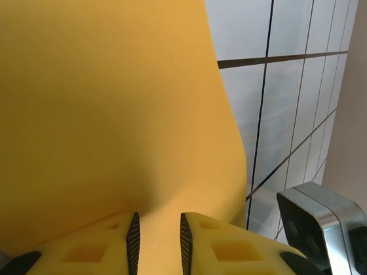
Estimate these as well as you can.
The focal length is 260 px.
Q1. What's the left/right, up/down, in/out move that gets the jaws onto the orange-yellow paper seen at (79, 102)? (Unit: meters)
A1. left by 0.022 m, up by 0.048 m, back by 0.002 m

